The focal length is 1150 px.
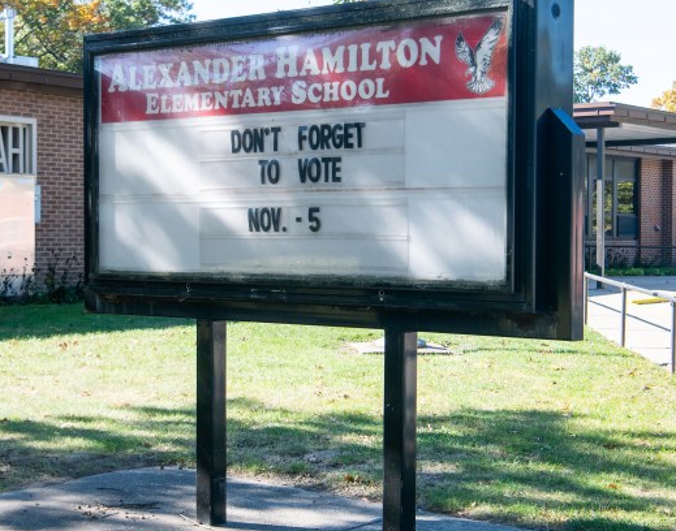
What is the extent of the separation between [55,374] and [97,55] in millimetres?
5881

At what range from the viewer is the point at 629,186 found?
37.6 m

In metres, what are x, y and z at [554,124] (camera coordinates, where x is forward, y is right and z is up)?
(4.66, 0.88, 0.57)

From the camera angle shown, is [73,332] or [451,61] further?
[73,332]

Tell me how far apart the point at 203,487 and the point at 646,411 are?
4.78m

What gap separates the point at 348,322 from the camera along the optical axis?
520 cm

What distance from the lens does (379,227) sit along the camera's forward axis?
202 inches

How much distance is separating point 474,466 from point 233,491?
1589 mm

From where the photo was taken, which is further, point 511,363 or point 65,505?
point 511,363

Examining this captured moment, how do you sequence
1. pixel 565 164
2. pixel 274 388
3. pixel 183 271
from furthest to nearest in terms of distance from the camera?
pixel 274 388, pixel 183 271, pixel 565 164

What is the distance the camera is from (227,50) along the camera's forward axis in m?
5.59

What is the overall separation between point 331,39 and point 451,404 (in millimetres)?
5133

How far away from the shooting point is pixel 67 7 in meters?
47.3

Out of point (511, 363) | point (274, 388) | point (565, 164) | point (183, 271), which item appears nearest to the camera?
point (565, 164)

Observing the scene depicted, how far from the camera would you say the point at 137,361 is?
12291 millimetres

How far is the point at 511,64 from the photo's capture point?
15.2 ft

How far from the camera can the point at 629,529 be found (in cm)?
582

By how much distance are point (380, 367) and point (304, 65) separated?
6924 millimetres

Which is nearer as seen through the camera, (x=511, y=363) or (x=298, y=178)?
(x=298, y=178)

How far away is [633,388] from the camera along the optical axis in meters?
10.7

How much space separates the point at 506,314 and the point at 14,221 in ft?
51.5

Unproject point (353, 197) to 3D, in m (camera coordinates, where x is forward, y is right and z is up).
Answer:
(5.21, 0.07, 0.31)

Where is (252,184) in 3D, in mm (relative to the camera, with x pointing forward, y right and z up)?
(5583, -415, 393)
